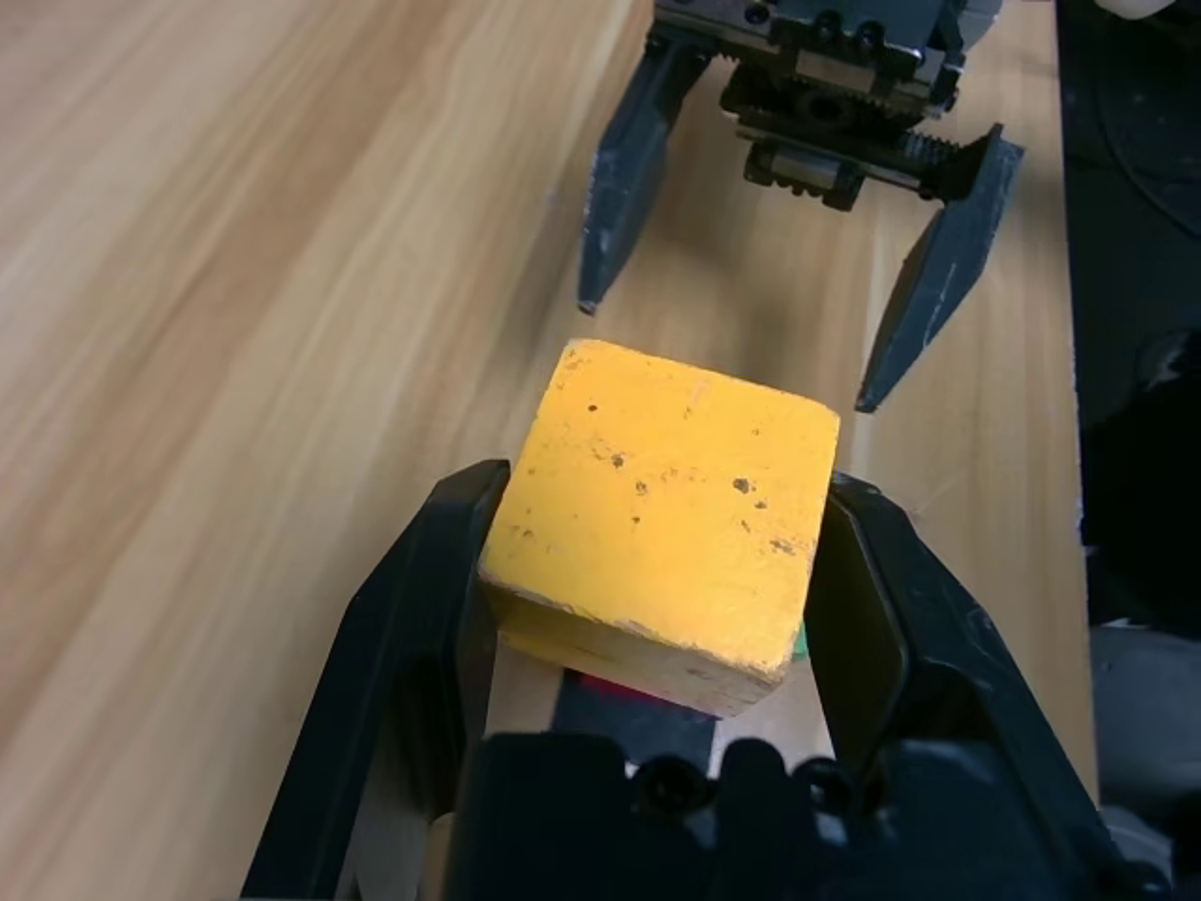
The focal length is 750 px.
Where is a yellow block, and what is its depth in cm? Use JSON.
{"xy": [648, 558], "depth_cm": 9.0}
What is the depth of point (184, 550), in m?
0.229
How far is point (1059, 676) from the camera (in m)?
0.246
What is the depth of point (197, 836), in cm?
19.5
